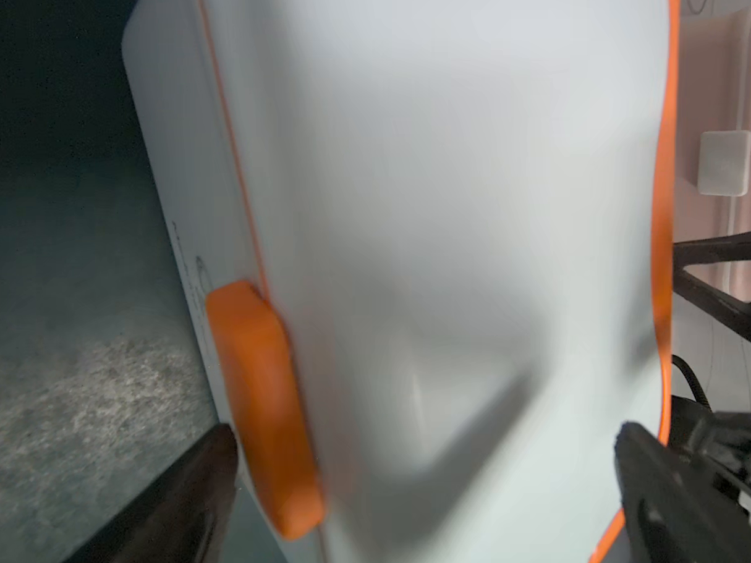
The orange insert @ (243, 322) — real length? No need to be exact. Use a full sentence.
At its longest, the orange insert @ (243, 322) measures roughly 5 centimetres.
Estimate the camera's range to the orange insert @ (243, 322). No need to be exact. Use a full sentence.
Relative to the camera, the orange insert @ (243, 322) sits at a depth of 8 centimetres.
